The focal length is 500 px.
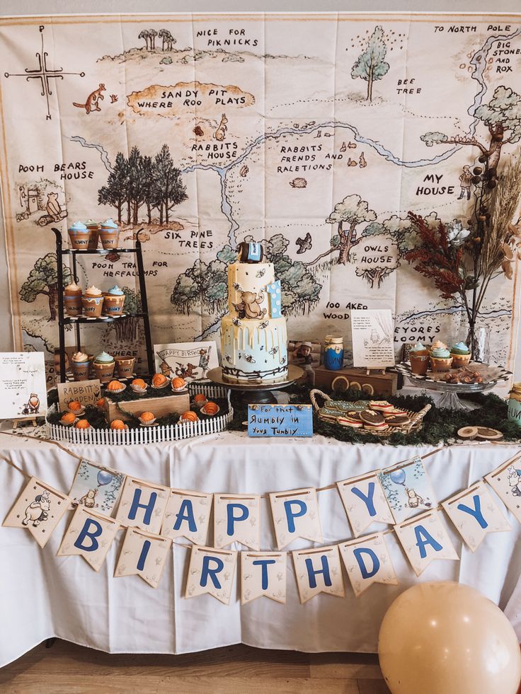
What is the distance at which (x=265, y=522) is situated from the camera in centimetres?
157

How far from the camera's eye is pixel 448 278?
6.43 feet

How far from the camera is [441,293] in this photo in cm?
207

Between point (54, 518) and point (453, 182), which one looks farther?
point (453, 182)

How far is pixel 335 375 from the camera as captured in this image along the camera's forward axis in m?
1.94

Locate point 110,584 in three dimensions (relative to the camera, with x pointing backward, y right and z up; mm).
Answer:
(-1610, -484, -769)

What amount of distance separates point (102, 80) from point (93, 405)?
1.26m

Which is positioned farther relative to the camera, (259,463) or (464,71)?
(464,71)

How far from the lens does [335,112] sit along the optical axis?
1943 millimetres

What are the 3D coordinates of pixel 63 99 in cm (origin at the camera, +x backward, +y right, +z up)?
(-195, -77, 97)

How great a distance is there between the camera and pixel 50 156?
2.00 metres

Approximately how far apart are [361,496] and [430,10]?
178 centimetres

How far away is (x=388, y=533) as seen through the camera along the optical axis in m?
1.56

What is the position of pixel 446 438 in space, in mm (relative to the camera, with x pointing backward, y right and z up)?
(-1580, 590, -292)

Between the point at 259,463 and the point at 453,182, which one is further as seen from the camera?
the point at 453,182

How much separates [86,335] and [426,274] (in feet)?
4.77

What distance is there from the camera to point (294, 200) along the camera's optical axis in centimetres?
202

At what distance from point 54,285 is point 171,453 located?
1.01 meters

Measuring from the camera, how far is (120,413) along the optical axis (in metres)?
1.62

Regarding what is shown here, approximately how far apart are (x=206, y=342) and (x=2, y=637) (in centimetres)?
121

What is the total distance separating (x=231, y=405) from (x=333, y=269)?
71cm
